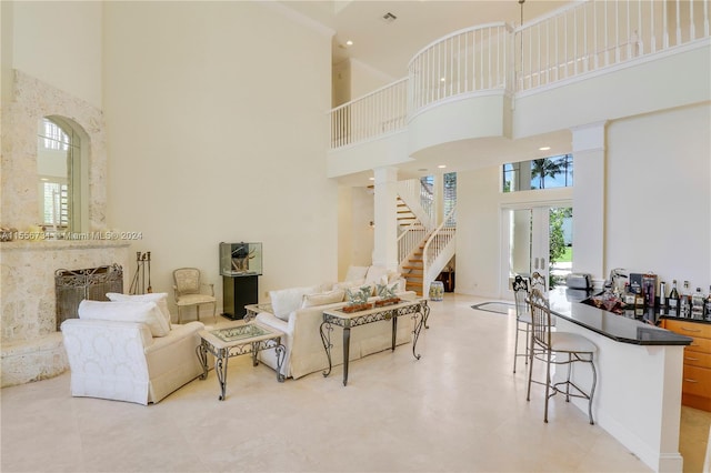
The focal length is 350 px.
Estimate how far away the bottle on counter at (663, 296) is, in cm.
386.7
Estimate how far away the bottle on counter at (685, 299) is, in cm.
358.6
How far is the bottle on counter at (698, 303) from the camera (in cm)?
339.5
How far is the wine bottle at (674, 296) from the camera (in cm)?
367.0
